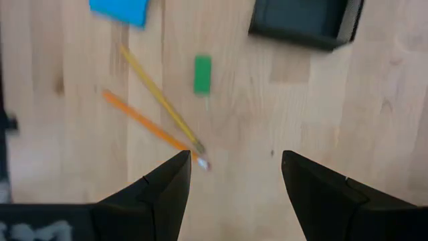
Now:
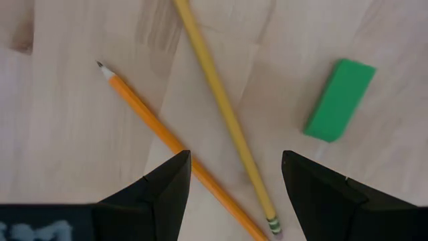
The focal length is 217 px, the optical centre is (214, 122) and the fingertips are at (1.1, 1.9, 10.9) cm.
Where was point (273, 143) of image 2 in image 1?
[185, 104]
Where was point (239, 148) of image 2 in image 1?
[168, 111]
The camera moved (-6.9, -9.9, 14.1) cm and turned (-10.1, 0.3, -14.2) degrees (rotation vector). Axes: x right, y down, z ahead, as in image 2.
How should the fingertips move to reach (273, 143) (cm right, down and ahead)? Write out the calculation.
In image 1: (185, 104)
Lens distortion: small
With the camera's turn undone = (185, 104) rotated by (10.1, -0.3, 14.2) degrees = (193, 58)
Disparity in y = 58 - 143 = -85 px
Pixels from centre = 58 - 122 = -64 px
Depth = (focal length * move down - pixels from centre * move ahead) / disparity = (217 * (-9.9) - (-64) * 14.1) / (-85) = (-2148.3 - (-902.4)) / (-85) = -1245.9 / (-85) = 14.7 cm
Right of the camera = (x - centre x) * depth / focal length = (273 - 214) * 14.7 / 217 = 4.0 cm
Down from the camera = (y - centre y) * depth / focal length = (143 - 122) * 14.7 / 217 = 1.4 cm
Offset = (right, down, depth) - fingertips = (4.0, 1.4, 14.7) - (1.1, 1.9, 10.9) = (2.9, -0.5, 3.8) cm
Between the fingers? no
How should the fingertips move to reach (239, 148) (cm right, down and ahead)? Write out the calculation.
In image 1: (168, 111)
Lens distortion: small
With the camera's turn undone = (168, 111) rotated by (10.1, -0.3, 14.2) degrees = (174, 61)
Disparity in y = 61 - 148 = -87 px
Pixels from centre = 61 - 122 = -61 px
Depth = (focal length * move down - pixels from centre * move ahead) / disparity = (217 * (-9.9) - (-61) * 14.1) / (-87) = (-2148.3 - (-860.1)) / (-87) = -1288.2 / (-87) = 14.8 cm
Right of the camera = (x - centre x) * depth / focal length = (239 - 214) * 14.8 / 217 = 1.7 cm
Down from the camera = (y - centre y) * depth / focal length = (148 - 122) * 14.8 / 217 = 1.8 cm
Offset = (right, down, depth) - fingertips = (1.7, 1.8, 14.8) - (1.1, 1.9, 10.9) = (0.6, -0.1, 3.9) cm
Between the fingers? no
